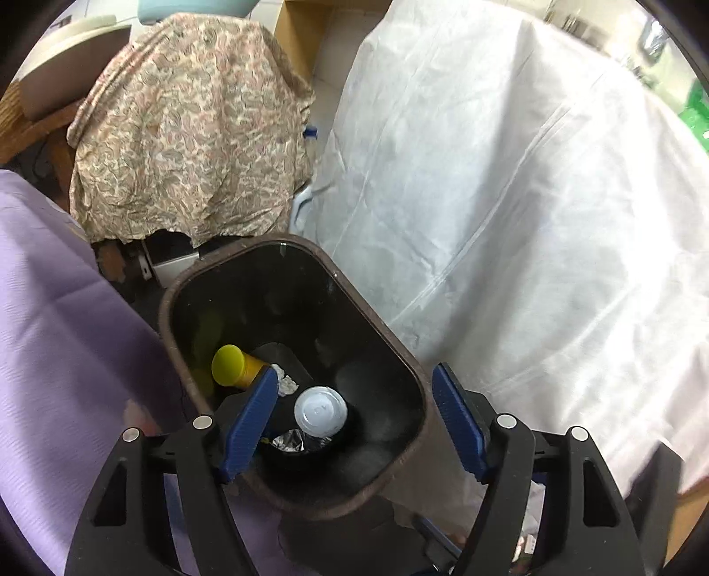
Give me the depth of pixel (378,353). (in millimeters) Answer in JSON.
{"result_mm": 315}
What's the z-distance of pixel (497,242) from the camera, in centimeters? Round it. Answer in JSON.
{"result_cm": 25}
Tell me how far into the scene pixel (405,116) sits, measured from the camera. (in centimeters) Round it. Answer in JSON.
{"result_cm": 27}
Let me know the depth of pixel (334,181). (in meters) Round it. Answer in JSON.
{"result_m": 0.42}
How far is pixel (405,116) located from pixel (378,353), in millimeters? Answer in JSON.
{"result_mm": 287}
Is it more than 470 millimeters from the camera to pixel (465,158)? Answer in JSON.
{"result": false}
